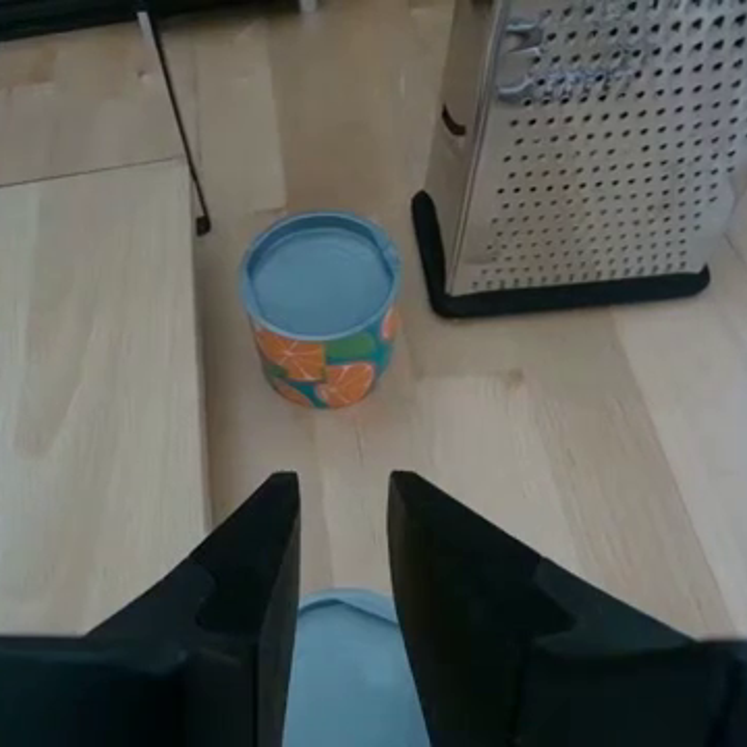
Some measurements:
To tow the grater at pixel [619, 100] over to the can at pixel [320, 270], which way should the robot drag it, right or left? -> Left
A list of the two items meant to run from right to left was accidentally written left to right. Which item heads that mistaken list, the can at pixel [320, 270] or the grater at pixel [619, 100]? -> The can
